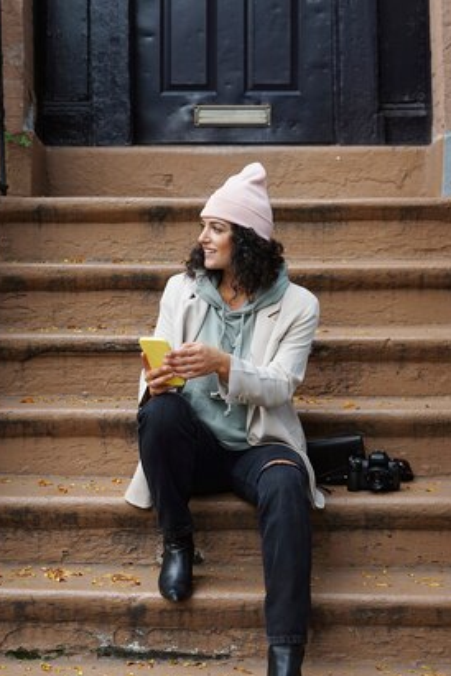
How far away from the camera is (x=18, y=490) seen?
467 cm

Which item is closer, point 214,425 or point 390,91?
point 214,425

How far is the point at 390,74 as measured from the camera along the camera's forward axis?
651 centimetres

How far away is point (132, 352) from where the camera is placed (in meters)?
5.11

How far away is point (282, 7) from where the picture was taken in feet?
21.4

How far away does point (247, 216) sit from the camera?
4507 millimetres

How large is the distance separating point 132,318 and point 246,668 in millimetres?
1664

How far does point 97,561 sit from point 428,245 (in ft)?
6.62

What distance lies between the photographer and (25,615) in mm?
4251

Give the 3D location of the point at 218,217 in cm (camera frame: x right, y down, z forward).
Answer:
(-2, -40, 450)

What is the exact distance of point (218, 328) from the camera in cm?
449

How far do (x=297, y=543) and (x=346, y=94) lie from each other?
3.10 m

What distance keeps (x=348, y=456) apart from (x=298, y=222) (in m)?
1.32

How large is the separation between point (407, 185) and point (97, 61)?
1584 millimetres

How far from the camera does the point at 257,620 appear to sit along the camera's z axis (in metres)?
4.22

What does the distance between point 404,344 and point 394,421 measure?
14.4 inches

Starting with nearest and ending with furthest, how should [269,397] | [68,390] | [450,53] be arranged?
[269,397]
[68,390]
[450,53]

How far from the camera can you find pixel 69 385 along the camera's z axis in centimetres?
512

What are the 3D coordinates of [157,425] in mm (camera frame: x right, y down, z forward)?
(-209, 266, 4175)

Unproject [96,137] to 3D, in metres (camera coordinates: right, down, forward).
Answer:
(-0.62, -0.96, 6.48)

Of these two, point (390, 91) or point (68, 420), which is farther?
point (390, 91)

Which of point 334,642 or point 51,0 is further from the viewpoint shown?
point 51,0

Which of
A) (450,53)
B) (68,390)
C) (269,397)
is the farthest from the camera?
(450,53)
